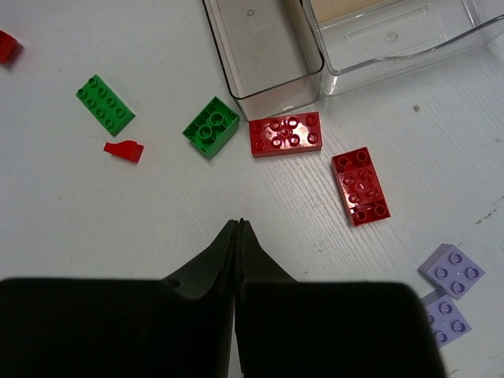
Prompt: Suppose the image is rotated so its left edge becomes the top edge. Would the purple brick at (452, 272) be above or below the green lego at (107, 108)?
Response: below

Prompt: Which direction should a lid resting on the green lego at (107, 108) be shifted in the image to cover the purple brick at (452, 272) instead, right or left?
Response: right

